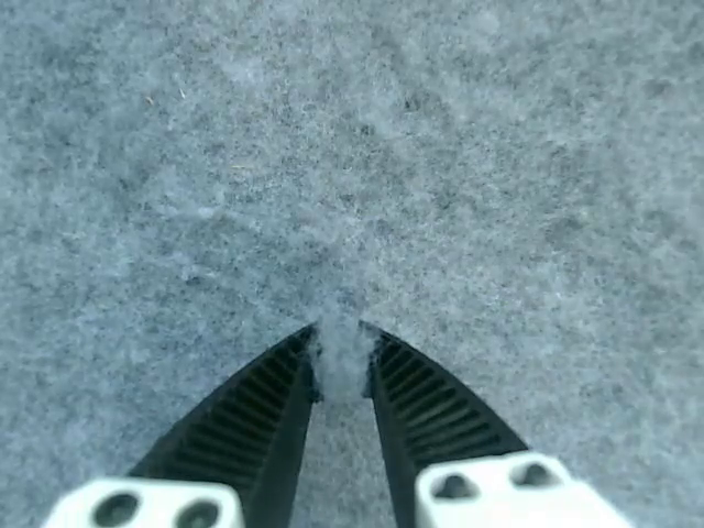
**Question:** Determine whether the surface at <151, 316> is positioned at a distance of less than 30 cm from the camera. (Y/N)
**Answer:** Y

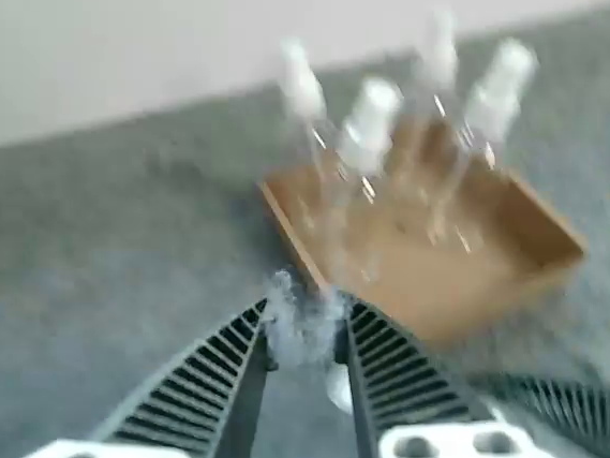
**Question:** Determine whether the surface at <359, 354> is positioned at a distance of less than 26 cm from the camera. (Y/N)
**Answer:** Y

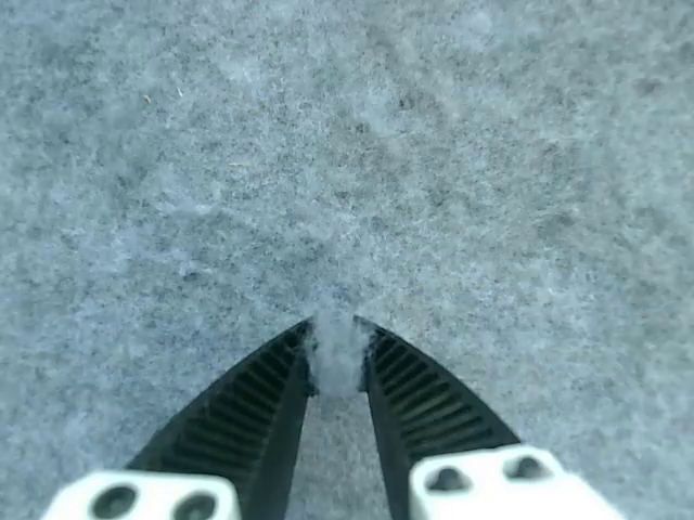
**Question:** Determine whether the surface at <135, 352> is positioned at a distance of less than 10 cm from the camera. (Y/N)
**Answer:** N

